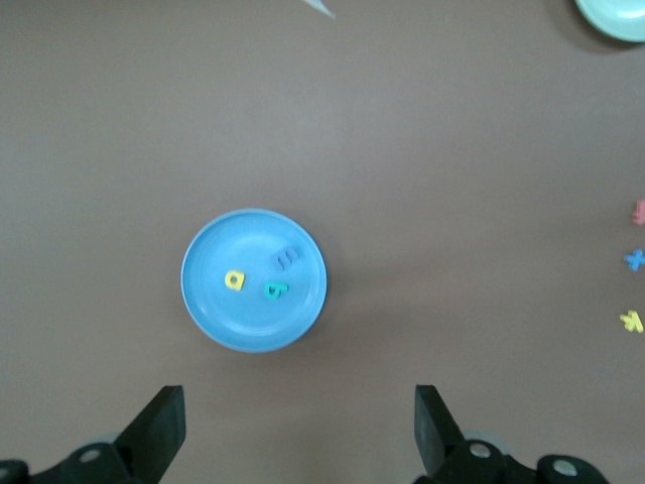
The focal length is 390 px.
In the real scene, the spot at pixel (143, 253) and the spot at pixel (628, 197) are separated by 69.7 centimeters, point to point.
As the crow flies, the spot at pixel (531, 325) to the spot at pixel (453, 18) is 44.8 centimeters.
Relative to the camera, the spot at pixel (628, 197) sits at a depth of 55.8 centimeters.
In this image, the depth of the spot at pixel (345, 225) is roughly 55.0 centimeters.
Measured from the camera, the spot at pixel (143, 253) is 54.6 centimeters away.
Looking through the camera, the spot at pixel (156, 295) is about 55.6 centimeters away.
